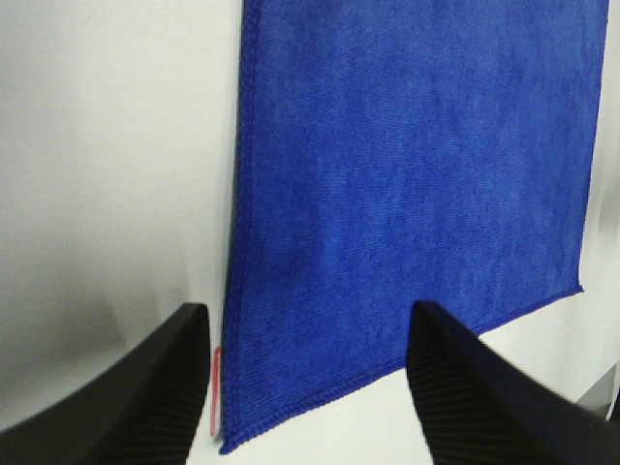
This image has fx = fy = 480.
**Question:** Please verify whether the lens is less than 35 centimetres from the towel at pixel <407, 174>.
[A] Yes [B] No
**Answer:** [A]

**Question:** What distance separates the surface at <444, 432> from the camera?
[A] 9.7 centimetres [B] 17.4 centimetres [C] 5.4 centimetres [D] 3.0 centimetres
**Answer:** [A]

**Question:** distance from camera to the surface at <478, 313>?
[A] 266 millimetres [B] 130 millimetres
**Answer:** [A]

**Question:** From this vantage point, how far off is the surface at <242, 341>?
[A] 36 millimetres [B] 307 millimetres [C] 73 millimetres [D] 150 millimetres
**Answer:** [D]

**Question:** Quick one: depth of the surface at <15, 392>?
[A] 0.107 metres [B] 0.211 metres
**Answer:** [A]

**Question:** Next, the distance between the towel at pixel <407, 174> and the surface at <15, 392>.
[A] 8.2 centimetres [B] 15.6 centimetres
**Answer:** [B]

